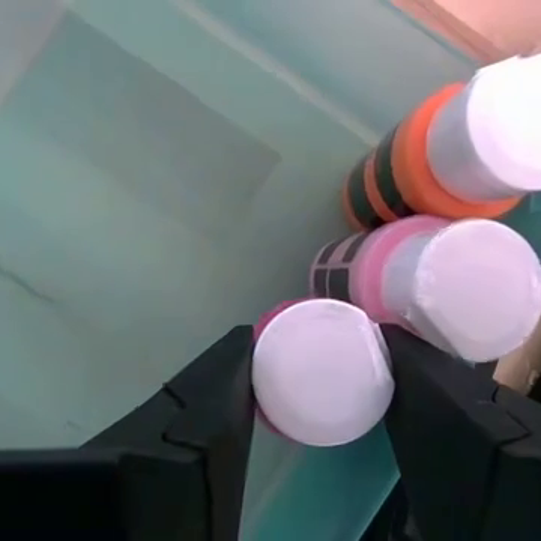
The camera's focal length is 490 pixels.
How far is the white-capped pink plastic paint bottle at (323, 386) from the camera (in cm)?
8.9
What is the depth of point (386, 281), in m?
0.104
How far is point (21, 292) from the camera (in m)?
0.180
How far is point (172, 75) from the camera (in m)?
0.184
